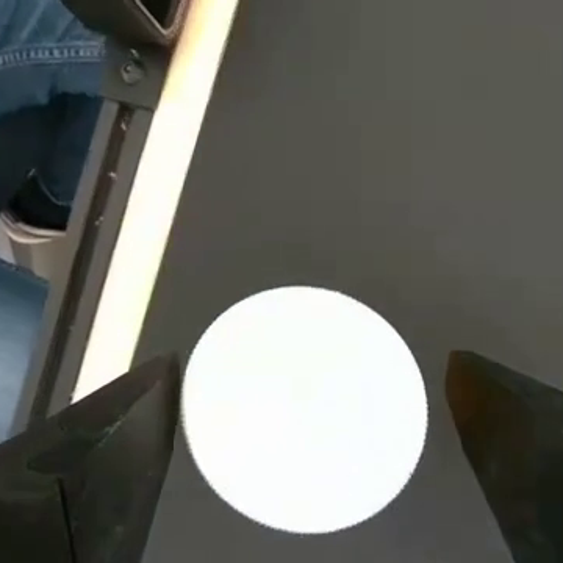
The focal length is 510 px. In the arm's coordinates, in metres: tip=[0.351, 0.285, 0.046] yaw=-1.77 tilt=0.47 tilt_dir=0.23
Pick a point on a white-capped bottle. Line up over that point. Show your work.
White-capped bottle: at (305, 402)
Where the gripper would land: (314, 369)
Offset right in the image ≈ 0.000 m
Offset up in the image ≈ -0.004 m
Image right, in the arm's axes = (cos(yaw), sin(yaw)) = (cos(-1.77), sin(-1.77)) = (-0.198, -0.980)
Image up, in the arm's axes = (-sin(yaw), cos(yaw)) = (0.980, -0.198)
Move = offset right · image right + offset up · image up = 0.000 · (-0.198, -0.980) + (-0.004) · (0.980, -0.198) = (-0.004, 0.001) m
Goal = tip + move = (0.351, 0.285) + (-0.004, 0.001) = (0.347, 0.286) m
Distance to move = √((-0.004)² + 0.001²) = 0.004 m
Lined up to begin with (within 0.02 m)? 0.004 < 0.02, so yes
